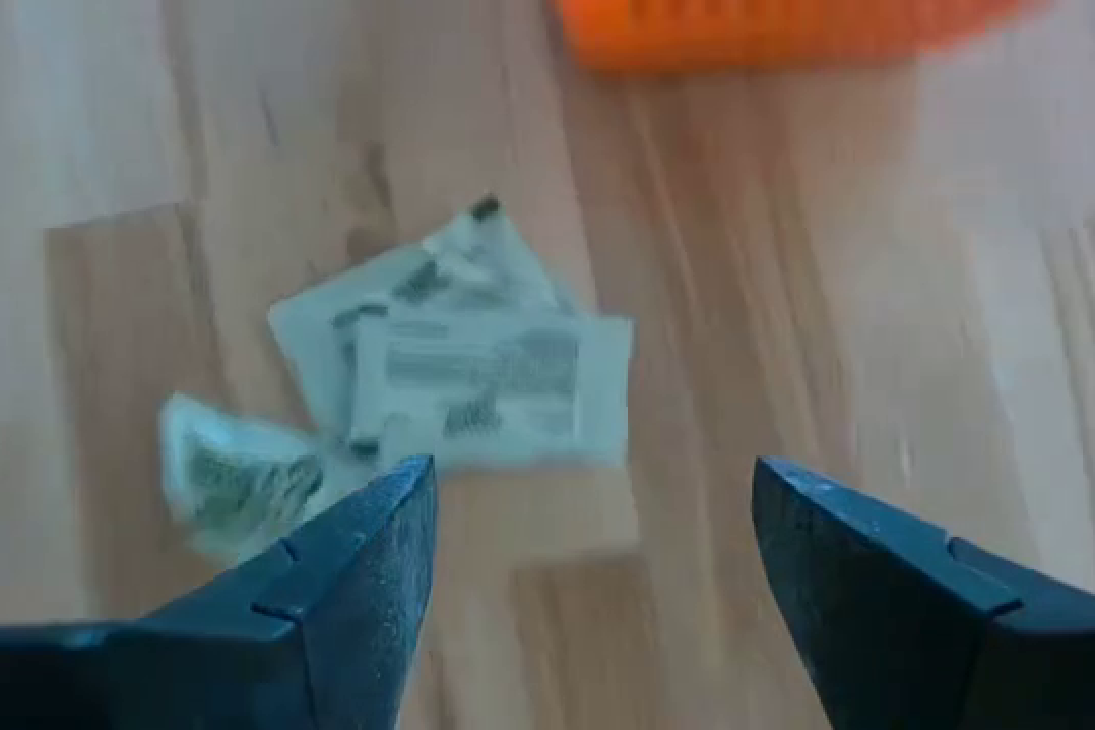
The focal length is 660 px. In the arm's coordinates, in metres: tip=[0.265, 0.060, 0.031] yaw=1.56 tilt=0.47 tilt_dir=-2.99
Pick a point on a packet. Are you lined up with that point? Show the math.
Packet: at (492, 389)
Spot straight below the gripper: (600, 468)
Gap right in the image ~ -0.025 m
Gap up in the image ~ 0.019 m
Image right, in the arm's axes = (cos(yaw), sin(yaw)) = (cos(1.56), sin(1.56)) = (0.011, 1.000)
Image up, in the arm's axes = (-sin(yaw), cos(yaw)) = (-1.000, 0.011)
Move = gap right * image right + gap up * image up = -0.025 * (0.011, 1.000) + 0.019 * (-1.000, 0.011) = (-0.019, -0.025) m
Goal = tip + move = (0.265, 0.060) + (-0.019, -0.025) = (0.246, 0.035) m
Distance to move = sqrt((-0.019)**2 + (-0.025)**2) = 0.031 m
Lined up (within 0.02 m)? 0.031 >= 0.02, so no
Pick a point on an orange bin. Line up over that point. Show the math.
Orange bin: at (632, 33)
Spot straight below the gripper: (600, 468)
Gap right in the image ~ 0.006 m
Gap up in the image ~ 0.088 m
Image right, in the arm's axes = (cos(yaw), sin(yaw)) = (cos(1.56), sin(1.56)) = (0.011, 1.000)
Image up, in the arm's axes = (-sin(yaw), cos(yaw)) = (-1.000, 0.011)
Move = gap right * image right + gap up * image up = 0.006 * (0.011, 1.000) + 0.088 * (-1.000, 0.011) = (-0.088, 0.007) m
Goal = tip + move = (0.265, 0.060) + (-0.088, 0.007) = (0.177, 0.067) m
Distance to move = sqrt((-0.088)**2 + 0.007**2) = 0.088 m
Lined up to begin with (within 0.02 m)? 0.088 >= 0.02, so no
